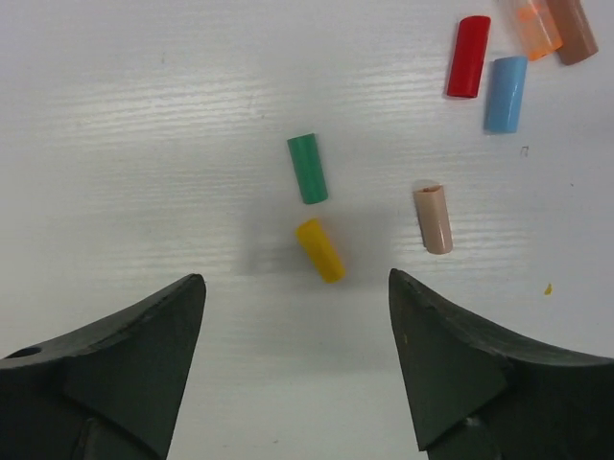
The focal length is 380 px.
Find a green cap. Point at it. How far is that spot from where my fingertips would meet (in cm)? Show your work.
Where the fingertips would meet: pixel (295, 281), depth ≈ 14.9 cm
Green cap: pixel (303, 148), depth ≈ 16.6 cm
Forward = object depth - fingertip depth = 16.6 - 14.9 = 1.7 cm
Right of the fingertips ≈ 0.3 cm
Down from the fingertips ≈ -5.6 cm
Straight-line distance = √(forward² + right² + down²) = √(1.7² + 0.3² + (-5.6)²) = 5.9 cm
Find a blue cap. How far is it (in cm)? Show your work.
Pixel: (506, 86)
Edges: (500, 132), (511, 56)
Span in the image = √((511 - 500)² + (132 - 56)²) = 77 px
True span ≈ 3.0 cm
Distance = focal length × true span / span in the image = 380 × 3.0 / 77 = 14.8 cm
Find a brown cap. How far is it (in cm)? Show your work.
Pixel: (429, 198)
Edges: (427, 187), (441, 254)
Span in the image = √((441 - 427)² + (254 - 187)²) = 68 px
True span ≈ 3.3 cm
Distance = focal length × true span / span in the image = 380 × 3.3 / 68 = 18.4 cm
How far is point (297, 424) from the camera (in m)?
0.213
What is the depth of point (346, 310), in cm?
19.3
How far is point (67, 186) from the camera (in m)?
0.181
